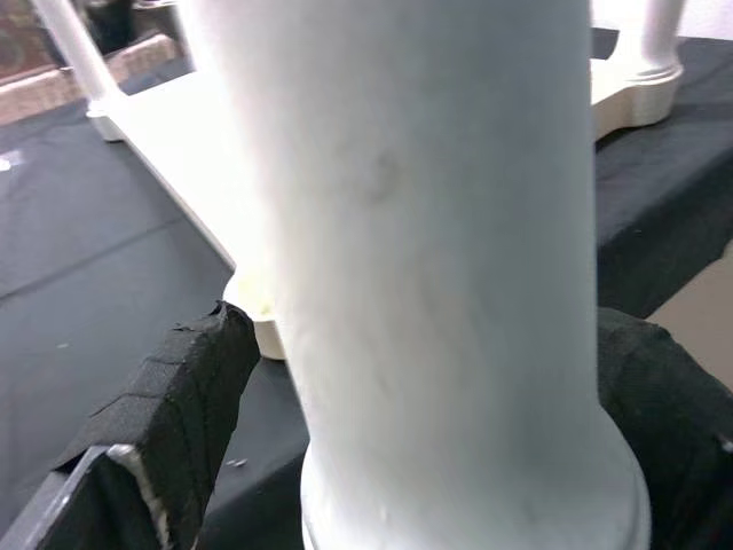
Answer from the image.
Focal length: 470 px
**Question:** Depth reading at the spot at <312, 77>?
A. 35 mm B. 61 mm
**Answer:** B. 61 mm

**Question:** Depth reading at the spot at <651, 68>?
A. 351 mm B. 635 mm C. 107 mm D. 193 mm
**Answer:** A. 351 mm

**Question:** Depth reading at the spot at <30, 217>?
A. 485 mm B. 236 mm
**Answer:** A. 485 mm

